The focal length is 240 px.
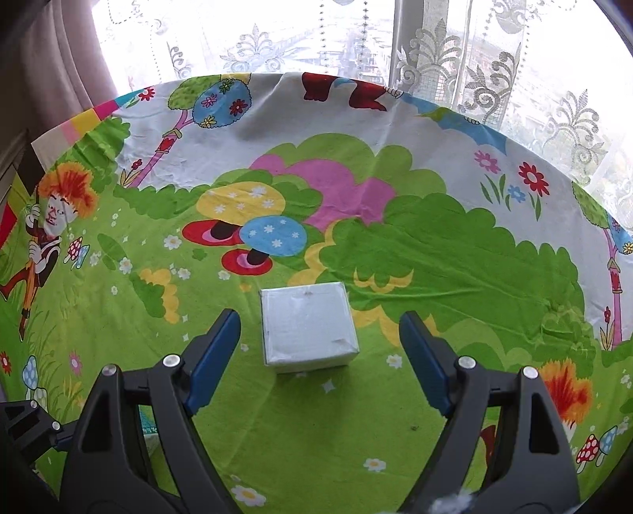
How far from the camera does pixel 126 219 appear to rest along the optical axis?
0.20 meters

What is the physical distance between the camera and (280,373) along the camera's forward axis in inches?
4.97

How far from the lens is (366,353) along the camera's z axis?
0.434 ft

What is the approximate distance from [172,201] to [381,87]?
0.26 metres

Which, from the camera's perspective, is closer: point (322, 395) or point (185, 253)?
point (322, 395)

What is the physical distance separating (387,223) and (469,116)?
0.17 m

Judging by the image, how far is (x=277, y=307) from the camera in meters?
0.11

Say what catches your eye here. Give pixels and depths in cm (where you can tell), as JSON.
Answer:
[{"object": "brown drape", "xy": [48, 71]}, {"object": "cartoon-print cloth", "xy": [455, 257], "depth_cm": 16.2}, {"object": "white cube-shaped box", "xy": [309, 326], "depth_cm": 11.0}]

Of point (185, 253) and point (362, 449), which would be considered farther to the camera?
point (185, 253)

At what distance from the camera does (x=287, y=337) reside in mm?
106

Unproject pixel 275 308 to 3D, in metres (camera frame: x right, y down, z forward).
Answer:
(-0.022, 0.030, 0.114)

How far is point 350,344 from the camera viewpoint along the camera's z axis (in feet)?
0.35

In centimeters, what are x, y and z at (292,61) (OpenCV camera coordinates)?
(-4.4, -28.2, 29.5)

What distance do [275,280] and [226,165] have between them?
0.15 meters

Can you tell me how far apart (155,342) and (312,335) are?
4.71 inches

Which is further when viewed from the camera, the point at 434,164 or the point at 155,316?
the point at 434,164

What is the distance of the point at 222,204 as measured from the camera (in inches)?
8.26

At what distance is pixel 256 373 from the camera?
126 mm
